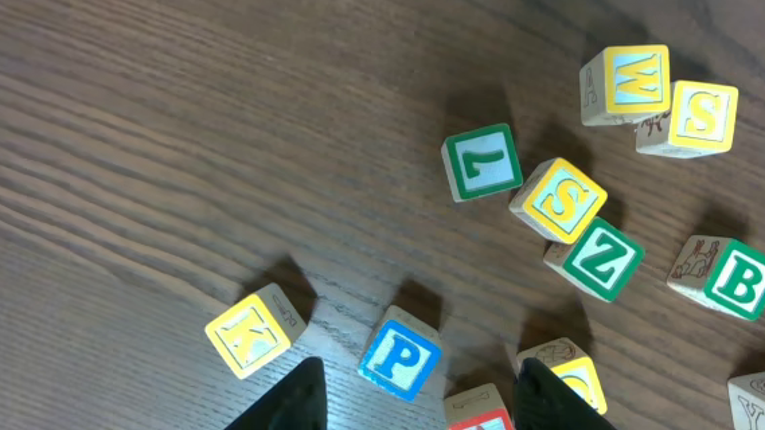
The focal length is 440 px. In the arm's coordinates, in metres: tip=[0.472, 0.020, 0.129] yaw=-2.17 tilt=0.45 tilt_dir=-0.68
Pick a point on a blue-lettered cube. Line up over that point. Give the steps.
Blue-lettered cube: pixel (404, 344)
Spot straight below the gripper: (405, 289)
Offset right in the picture ≈ 0.000 m
Offset up in the picture ≈ -0.021 m
Picture right, in the arm's axes = (cos(yaw), sin(yaw)) = (cos(-2.17), sin(-2.17)) = (-0.564, -0.826)
Picture up, in the arm's axes = (-sin(yaw), cos(yaw)) = (0.826, -0.564)
Move = offset right × picture right + offset up × picture up = 0.000 × (-0.564, -0.826) + (-0.021) × (0.826, -0.564) = (-0.017, 0.012) m
Goal = tip + move = (0.472, 0.020) + (-0.017, 0.012) = (0.455, 0.032) m
Length of the move = √((-0.017)² + 0.012²) = 0.021 m
Lined up before moving (within 0.02 m)? 0.021 ≥ 0.02, so no
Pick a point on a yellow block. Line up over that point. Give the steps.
Yellow block: pixel (245, 333)
Spot straight below the gripper: (405, 289)
Offset right in the picture ≈ -0.074 m
Offset up in the picture ≈ -0.016 m
Picture right, in the arm's axes = (cos(yaw), sin(yaw)) = (cos(-2.17), sin(-2.17)) = (-0.564, -0.826)
Picture up, in the arm's axes = (-sin(yaw), cos(yaw)) = (0.826, -0.564)
Move = offset right × picture right + offset up × picture up = -0.074 × (-0.564, -0.826) + (-0.016) × (0.826, -0.564) = (0.029, 0.070) m
Goal = tip + move = (0.472, 0.020) + (0.029, 0.070) = (0.501, 0.090) m
Length of the move = √(0.029² + 0.070²) = 0.076 m
Lined up before moving (within 0.02 m)? 0.076 ≥ 0.02, so no
